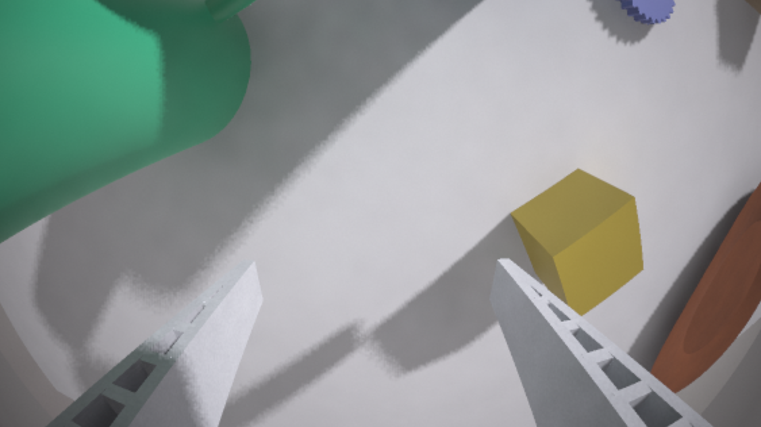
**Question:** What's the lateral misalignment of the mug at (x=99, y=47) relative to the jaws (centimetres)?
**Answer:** That's 5 cm to the left.

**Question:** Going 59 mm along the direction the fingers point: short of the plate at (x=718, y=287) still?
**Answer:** no

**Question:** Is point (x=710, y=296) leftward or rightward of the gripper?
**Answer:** My answer: right.

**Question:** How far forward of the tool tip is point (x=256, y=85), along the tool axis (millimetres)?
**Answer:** 30 mm forward.

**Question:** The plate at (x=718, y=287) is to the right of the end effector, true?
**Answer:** yes

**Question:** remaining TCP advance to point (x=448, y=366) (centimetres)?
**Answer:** I'd say 3 cm.

